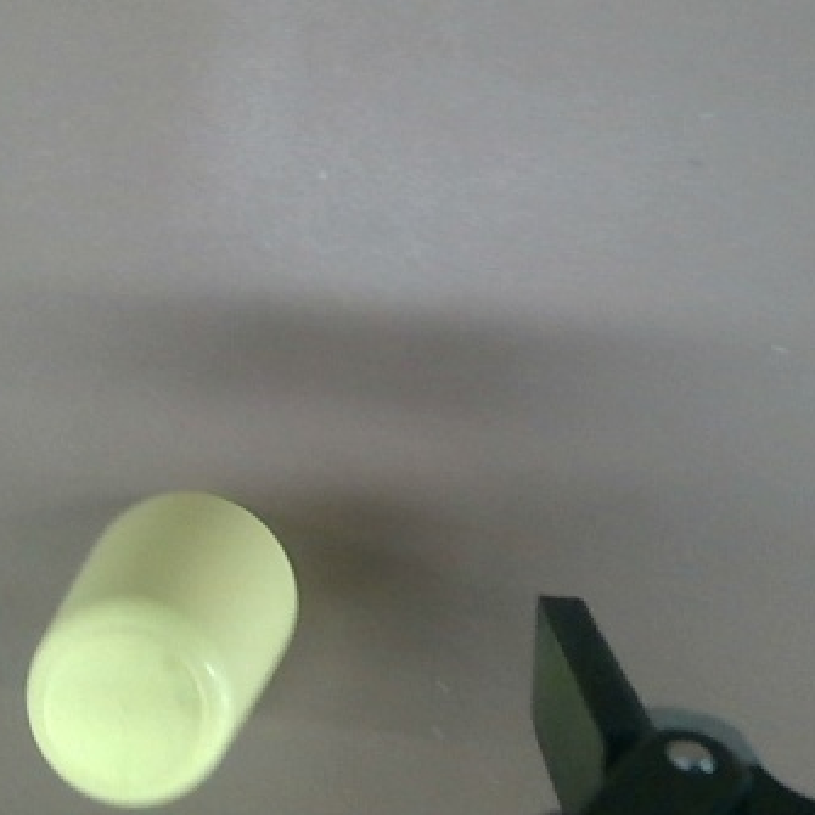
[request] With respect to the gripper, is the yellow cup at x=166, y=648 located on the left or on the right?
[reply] Left.
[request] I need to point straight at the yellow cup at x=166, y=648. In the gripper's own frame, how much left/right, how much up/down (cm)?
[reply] 3.1 cm to the left, then 4.8 cm down.
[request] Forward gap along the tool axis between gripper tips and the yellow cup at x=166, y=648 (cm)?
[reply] 7.9 cm.
